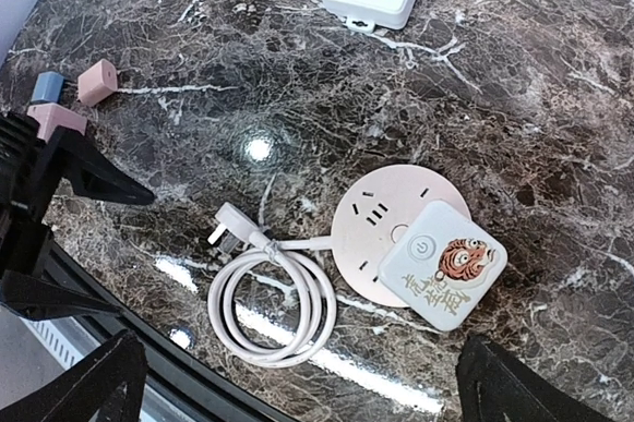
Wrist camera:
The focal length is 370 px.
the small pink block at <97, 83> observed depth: 37 cm.
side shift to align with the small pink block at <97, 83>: Left: 23 cm.
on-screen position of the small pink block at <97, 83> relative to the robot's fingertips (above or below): Above.
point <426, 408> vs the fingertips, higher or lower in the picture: Lower.
